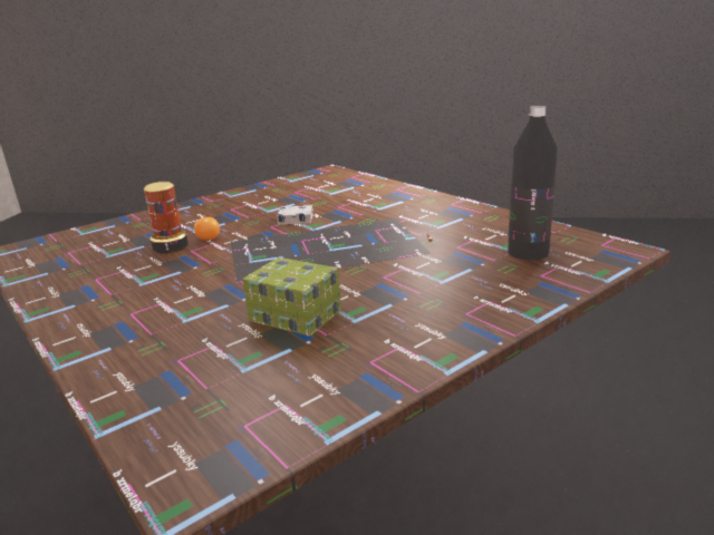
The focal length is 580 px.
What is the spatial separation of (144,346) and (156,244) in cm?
44.3

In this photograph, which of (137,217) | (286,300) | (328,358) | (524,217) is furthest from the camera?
(137,217)

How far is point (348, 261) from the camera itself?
1282 millimetres

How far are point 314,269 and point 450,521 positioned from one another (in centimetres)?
91.8

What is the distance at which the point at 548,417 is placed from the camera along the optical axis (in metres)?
1.928

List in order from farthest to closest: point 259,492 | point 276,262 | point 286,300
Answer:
point 276,262 > point 286,300 > point 259,492

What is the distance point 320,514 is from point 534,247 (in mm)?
951

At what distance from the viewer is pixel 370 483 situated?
1706 mm

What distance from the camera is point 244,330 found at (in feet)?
3.370

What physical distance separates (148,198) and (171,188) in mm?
55

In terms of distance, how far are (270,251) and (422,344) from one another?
543 millimetres

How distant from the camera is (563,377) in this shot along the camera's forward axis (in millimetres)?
2127

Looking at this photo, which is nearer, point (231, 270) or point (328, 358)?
point (328, 358)

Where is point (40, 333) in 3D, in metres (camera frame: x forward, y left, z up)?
(1.059, 0.577, -0.121)

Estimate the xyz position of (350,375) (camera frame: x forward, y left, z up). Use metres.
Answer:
(0.882, 0.009, -0.164)

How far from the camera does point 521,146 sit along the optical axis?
1157mm

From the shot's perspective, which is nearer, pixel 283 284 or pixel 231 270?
pixel 283 284

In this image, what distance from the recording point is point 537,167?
1.153 meters

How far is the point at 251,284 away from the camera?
1.017m

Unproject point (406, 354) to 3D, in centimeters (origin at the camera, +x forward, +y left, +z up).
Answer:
(92.4, -7.9, -13.9)

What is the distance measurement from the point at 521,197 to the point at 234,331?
63.1 centimetres

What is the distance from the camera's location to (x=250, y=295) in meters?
1.030

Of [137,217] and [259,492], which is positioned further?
[137,217]
